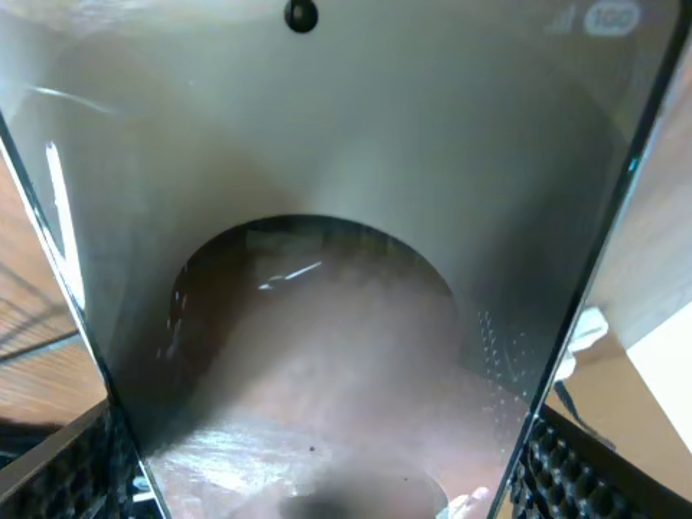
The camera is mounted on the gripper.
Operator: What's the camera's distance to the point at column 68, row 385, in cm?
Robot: 31
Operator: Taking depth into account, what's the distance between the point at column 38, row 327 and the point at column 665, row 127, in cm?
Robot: 35
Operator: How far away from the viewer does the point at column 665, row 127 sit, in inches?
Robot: 10
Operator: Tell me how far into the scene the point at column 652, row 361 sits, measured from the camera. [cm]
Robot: 86
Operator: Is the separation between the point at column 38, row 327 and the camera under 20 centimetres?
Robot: no
